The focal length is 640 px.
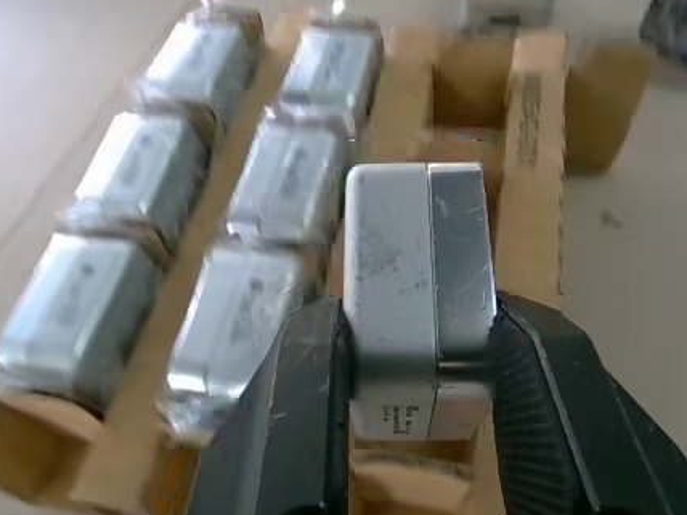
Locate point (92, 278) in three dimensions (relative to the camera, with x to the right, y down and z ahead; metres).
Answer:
(-0.062, 0.005, 0.156)

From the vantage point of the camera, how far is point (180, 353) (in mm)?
140

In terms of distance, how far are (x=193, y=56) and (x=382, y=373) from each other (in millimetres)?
154

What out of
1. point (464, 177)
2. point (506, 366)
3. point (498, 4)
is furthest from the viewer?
point (498, 4)

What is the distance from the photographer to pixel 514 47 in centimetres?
20.7

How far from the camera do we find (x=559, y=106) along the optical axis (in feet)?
0.628

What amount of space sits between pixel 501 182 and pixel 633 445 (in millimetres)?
128

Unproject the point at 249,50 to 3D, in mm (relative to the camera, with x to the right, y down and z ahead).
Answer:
(-33, -72, 222)

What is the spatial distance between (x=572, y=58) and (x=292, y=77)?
0.387 ft

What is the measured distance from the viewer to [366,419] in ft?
0.326

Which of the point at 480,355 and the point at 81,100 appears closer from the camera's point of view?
the point at 480,355

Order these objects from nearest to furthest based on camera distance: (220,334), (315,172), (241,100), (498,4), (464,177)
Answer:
(464,177) < (220,334) < (315,172) < (241,100) < (498,4)

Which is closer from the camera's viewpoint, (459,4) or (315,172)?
(315,172)

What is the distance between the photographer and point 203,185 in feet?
0.633

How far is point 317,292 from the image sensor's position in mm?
159

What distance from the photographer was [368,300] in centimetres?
9.5

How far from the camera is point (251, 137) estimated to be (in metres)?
0.201

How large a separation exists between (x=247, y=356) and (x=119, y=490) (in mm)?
40

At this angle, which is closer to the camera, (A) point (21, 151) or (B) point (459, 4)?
(A) point (21, 151)

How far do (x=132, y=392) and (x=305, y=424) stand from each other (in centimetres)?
9.7

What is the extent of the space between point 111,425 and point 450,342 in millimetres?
92

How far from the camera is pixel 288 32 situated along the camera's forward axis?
0.234 meters

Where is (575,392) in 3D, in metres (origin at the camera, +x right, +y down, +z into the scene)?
(0.026, 0.015, 0.068)
